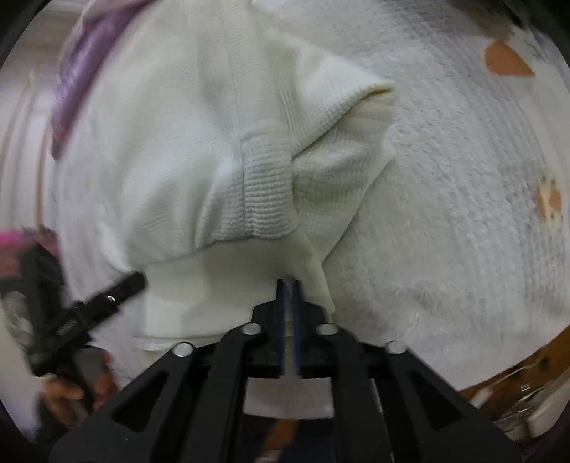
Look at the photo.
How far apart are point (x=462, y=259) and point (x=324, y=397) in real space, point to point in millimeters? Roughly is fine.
154
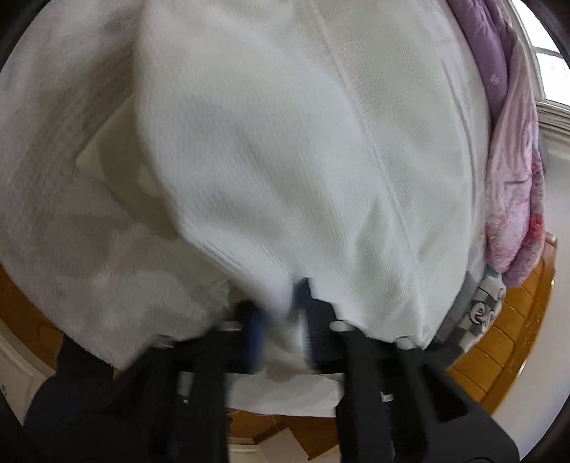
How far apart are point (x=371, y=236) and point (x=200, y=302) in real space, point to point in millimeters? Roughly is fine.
138
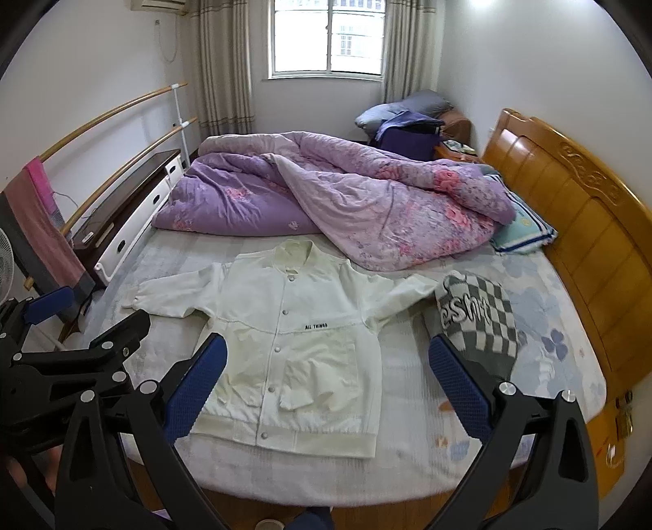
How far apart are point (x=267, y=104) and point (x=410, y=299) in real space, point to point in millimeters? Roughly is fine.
3128
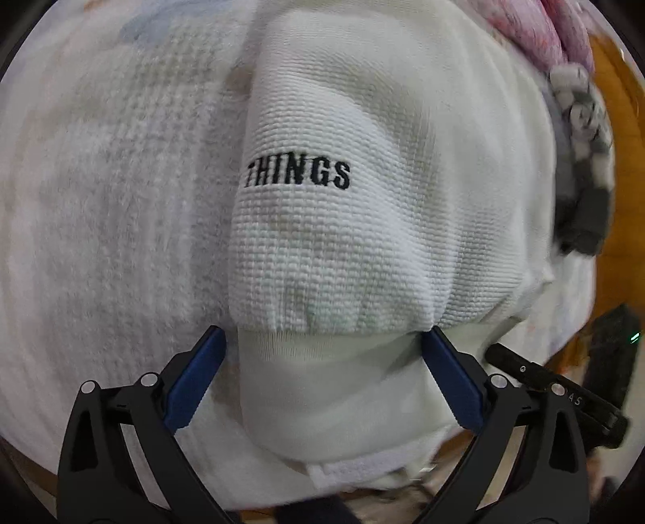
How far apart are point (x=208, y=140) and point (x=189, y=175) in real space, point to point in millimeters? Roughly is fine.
21
